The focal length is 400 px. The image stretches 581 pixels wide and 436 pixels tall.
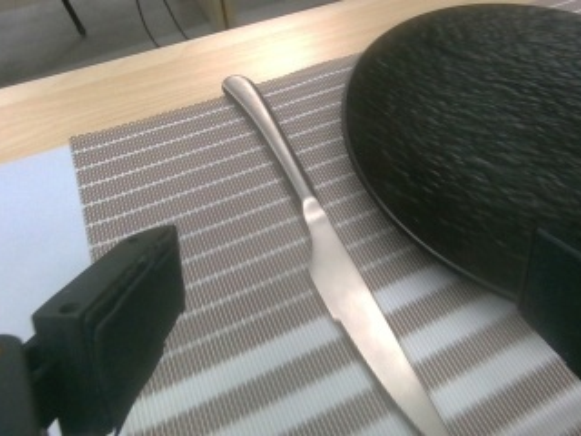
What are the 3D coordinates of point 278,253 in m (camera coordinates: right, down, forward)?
(-0.005, 0.016, 0.184)

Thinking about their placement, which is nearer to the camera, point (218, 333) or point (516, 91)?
point (218, 333)

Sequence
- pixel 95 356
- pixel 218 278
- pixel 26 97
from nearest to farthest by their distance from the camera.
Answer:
pixel 95 356, pixel 218 278, pixel 26 97

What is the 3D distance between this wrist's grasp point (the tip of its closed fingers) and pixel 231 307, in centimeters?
7.8

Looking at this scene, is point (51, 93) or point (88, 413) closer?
point (88, 413)

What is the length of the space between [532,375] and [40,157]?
0.853ft

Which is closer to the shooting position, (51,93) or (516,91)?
(516,91)

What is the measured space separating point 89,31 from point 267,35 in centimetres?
104.1

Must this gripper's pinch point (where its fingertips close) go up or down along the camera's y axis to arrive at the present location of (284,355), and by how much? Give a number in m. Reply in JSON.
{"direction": "down", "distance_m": 0.048}

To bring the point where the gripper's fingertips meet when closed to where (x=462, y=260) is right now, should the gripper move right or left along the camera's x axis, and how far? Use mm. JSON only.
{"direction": "right", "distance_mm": 53}

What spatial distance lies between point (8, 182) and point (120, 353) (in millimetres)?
189

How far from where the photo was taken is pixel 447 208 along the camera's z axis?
17.7 centimetres

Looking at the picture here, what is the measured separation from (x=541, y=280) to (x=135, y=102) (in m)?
0.262

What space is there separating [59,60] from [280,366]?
1.180 m

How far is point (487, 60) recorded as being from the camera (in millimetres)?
230

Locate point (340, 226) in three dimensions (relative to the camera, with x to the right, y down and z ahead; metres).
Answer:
(0.024, 0.004, 0.191)

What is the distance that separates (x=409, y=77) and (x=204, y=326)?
6.81 inches

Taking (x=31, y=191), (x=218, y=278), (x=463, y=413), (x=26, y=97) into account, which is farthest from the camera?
(x=26, y=97)

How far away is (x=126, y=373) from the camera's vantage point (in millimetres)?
72

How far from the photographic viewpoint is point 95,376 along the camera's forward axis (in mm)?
64

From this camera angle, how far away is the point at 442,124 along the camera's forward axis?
0.211 meters

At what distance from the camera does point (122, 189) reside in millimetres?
207

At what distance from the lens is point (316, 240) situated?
186 mm

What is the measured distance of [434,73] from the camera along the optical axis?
0.744 feet

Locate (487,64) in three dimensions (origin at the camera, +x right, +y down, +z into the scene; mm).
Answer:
(118, -92, 230)

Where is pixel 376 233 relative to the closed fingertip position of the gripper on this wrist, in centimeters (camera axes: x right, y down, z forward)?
(2.6, 0.0, 7.5)

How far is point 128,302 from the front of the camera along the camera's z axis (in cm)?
7.2
